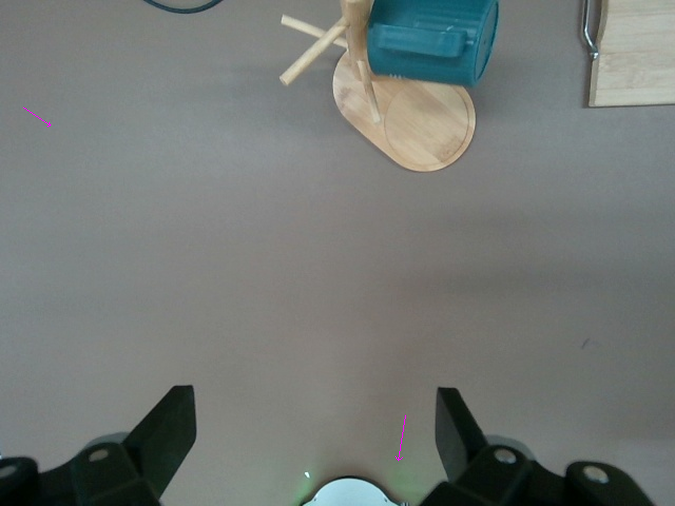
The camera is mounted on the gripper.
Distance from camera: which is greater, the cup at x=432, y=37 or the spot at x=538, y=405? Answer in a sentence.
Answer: The more distant is the spot at x=538, y=405.
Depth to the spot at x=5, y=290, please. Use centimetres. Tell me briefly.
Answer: Roughly 68.8 centimetres.
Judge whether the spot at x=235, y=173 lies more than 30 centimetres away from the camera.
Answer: Yep
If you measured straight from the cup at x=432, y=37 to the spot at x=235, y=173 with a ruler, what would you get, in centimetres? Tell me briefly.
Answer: roughly 37.8 centimetres
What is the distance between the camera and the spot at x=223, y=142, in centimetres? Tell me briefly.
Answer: Somewhere near 61.6 centimetres.
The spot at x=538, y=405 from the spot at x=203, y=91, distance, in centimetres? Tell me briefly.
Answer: Just about 73.0 centimetres.
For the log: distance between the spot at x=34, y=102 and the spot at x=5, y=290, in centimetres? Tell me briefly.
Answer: Best guess: 31.7 centimetres.
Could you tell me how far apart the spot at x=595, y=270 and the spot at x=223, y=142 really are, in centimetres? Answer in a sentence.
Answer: My estimate is 60.0 centimetres.
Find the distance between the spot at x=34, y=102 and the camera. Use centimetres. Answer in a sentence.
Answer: It's about 61.9 centimetres away.
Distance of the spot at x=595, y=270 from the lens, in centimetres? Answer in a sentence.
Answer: It's roughly 62.3 centimetres from the lens.
